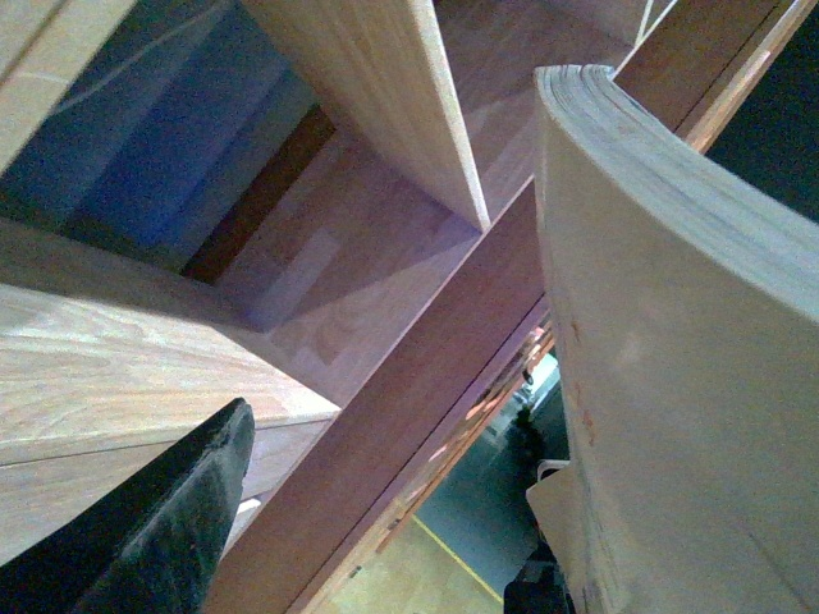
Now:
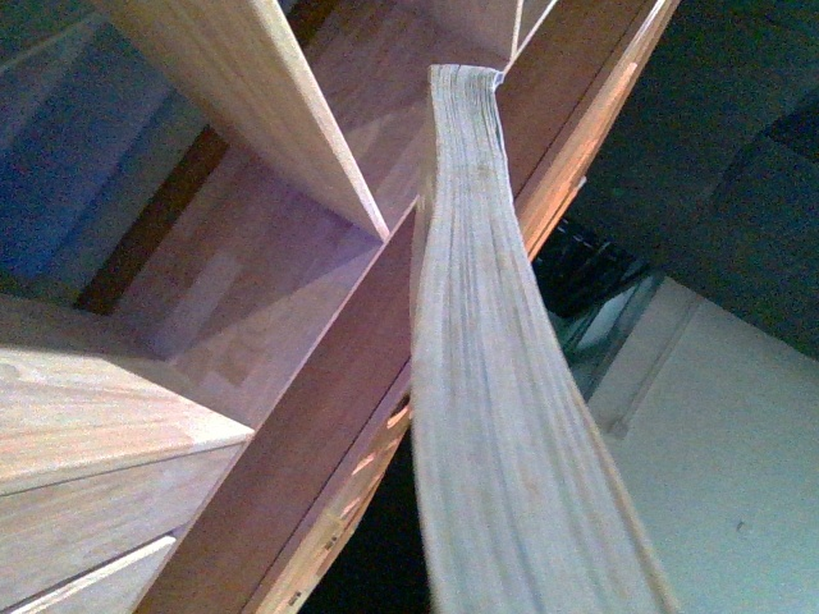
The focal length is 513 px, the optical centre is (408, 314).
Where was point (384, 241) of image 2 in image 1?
[484, 231]
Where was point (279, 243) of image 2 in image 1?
[378, 227]
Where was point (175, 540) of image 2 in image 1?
[260, 504]
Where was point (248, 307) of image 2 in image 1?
[344, 288]
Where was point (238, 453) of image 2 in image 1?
[323, 429]
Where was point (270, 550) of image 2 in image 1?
[344, 526]
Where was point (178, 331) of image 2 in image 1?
[275, 306]
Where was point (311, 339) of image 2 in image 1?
[402, 325]
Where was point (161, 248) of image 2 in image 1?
[265, 225]
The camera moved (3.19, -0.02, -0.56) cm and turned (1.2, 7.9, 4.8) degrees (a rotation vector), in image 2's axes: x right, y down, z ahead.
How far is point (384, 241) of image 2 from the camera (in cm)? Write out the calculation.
In image 1: (484, 231)
Lens distortion: small
Corrected for the turn = (484, 231) rotated by (-1.2, -7.9, -4.8) degrees = (406, 240)
Parallax in x = 406 − 384 = 22 px
Pixels from centre = 406 − 408 = -2 px
Depth = (focal length × move right − pixels from centre × move ahead) / parallax = (513 × 3.19 − (-2) × (-0.56)) / 22 = (1636.47 − 1.12) / 22 = 1635.35 / 22 = 74.3 cm
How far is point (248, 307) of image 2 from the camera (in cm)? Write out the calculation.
In image 1: (344, 288)
Lens distortion: small
Corrected for the turn = (344, 288) rotated by (-1.2, -7.9, -4.8) degrees = (269, 307)
Parallax in x = 269 − 248 = 21 px
Pixels from centre = 269 − 408 = -139 px
Depth = (focal length × move right − pixels from centre × move ahead) / parallax = (513 × 3.19 − (-139) × (-0.56)) / 21 = (1636.47 − 77.84) / 21 = 1558.63 / 21 = 74.2 cm
